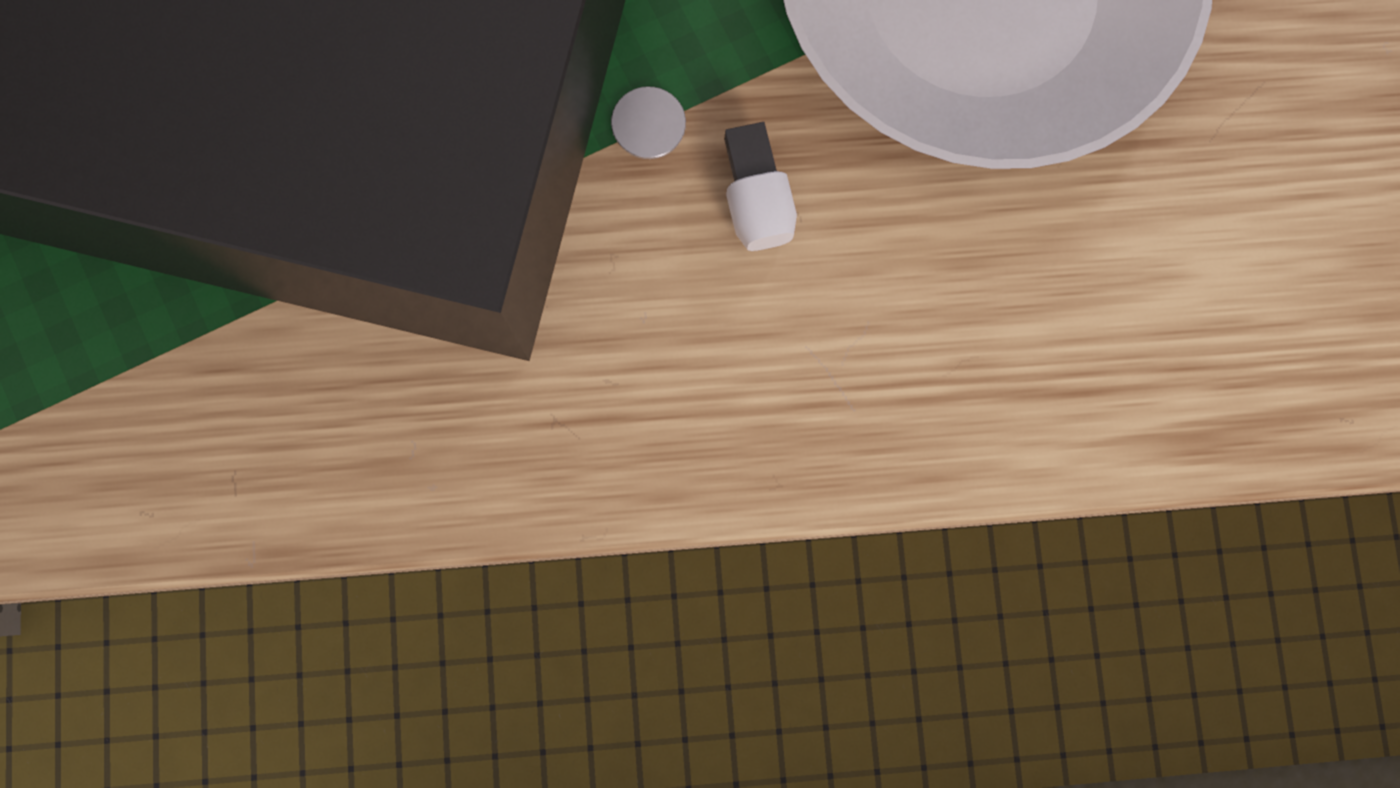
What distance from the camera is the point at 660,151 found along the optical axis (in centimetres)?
39.9

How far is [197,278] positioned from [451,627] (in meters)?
0.727

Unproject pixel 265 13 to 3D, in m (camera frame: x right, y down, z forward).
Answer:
(-0.118, -0.103, 0.329)

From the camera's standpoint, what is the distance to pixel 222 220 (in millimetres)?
319

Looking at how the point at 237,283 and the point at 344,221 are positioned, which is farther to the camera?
the point at 237,283

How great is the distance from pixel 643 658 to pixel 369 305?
2.487 ft

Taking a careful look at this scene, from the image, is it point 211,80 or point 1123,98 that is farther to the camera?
point 1123,98

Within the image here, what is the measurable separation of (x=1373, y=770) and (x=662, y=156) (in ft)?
3.063

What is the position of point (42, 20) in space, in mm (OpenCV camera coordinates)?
(-177, -101, 326)

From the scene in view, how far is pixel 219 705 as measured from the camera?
104.9cm

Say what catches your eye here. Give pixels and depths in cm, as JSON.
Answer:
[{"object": "coin", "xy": [648, 122], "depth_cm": 40.1}]

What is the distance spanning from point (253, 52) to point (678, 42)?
5.57 inches

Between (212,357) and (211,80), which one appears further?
(212,357)

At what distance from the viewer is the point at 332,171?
1.058 feet

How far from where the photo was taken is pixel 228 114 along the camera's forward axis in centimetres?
32.4

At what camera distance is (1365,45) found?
16.37 inches

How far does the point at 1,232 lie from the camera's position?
385 mm

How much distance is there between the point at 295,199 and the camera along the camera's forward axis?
0.321 m
